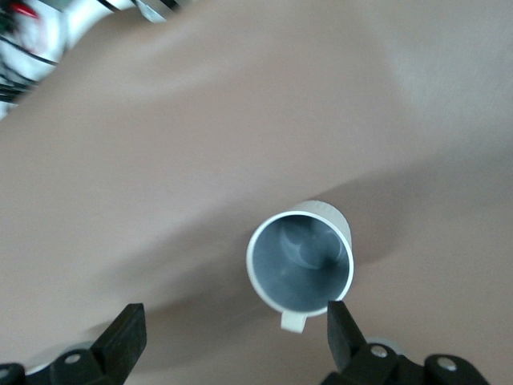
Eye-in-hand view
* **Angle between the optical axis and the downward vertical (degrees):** 18
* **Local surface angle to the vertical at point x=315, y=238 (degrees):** 88
